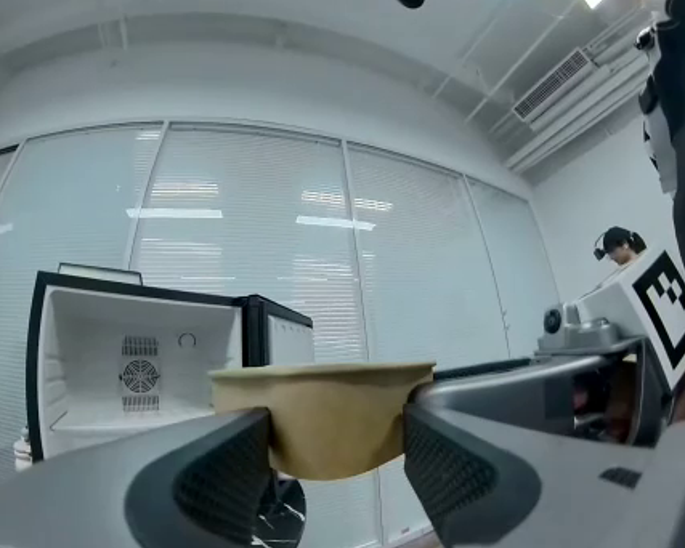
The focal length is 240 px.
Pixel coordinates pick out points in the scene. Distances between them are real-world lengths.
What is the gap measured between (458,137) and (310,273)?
2.075m

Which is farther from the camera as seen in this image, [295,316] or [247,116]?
[247,116]

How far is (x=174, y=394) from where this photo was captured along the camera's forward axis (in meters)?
0.501

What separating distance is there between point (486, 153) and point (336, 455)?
296.6 cm

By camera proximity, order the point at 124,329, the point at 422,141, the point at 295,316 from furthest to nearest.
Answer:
the point at 422,141 → the point at 295,316 → the point at 124,329

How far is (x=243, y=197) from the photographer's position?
1.153 meters

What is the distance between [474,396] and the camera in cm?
9.4

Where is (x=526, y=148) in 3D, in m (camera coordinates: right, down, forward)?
(1.922, -1.343, 2.062)

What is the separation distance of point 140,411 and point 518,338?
2143 mm

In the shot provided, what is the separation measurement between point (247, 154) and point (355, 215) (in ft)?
2.300

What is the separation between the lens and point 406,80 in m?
2.062

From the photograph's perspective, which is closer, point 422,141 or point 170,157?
point 170,157

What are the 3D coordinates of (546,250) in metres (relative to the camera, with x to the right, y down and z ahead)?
(2.142, -0.278, 2.140)

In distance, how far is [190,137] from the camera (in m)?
1.157

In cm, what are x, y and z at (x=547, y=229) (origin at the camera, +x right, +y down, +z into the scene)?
(224.5, -51.8, 220.9)

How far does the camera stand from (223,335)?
52.2 centimetres

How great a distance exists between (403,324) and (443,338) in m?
0.284

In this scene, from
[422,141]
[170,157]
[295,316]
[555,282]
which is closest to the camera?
[295,316]

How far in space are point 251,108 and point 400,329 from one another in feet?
5.315

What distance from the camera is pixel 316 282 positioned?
3.748 feet

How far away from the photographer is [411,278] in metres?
1.348

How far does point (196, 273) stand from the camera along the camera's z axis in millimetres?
965
